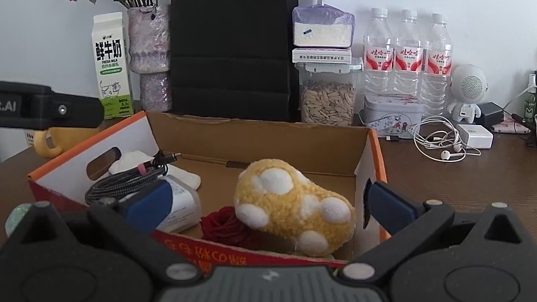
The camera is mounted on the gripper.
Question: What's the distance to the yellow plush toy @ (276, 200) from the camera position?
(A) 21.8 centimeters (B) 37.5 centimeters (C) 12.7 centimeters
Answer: (A)

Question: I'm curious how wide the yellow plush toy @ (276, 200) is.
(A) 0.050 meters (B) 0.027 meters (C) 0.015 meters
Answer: (A)

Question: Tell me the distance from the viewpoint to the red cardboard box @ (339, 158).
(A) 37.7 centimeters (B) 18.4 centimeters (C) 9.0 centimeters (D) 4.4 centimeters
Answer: (A)

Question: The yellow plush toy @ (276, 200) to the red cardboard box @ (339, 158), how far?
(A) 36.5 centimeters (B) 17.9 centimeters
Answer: (B)

